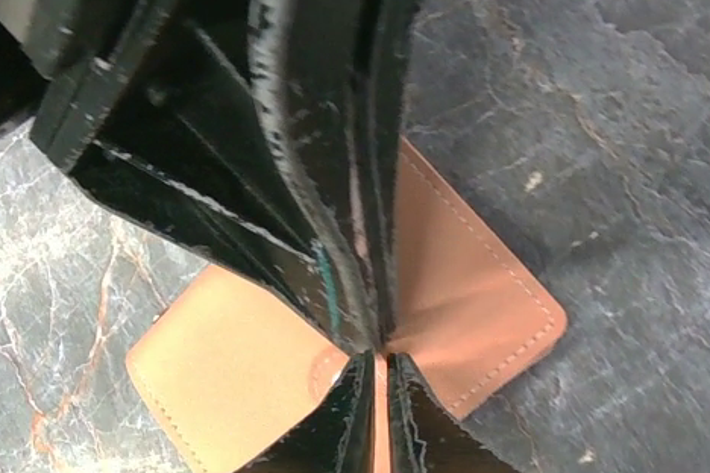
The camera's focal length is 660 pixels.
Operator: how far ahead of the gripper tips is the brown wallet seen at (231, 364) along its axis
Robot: 18 mm
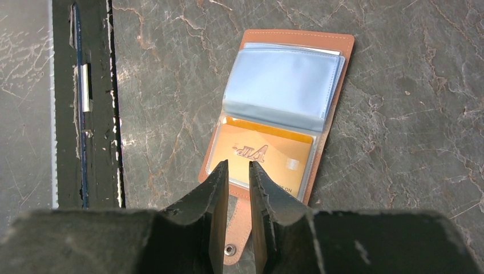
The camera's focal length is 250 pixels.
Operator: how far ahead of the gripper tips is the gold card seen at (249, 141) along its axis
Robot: 56 mm
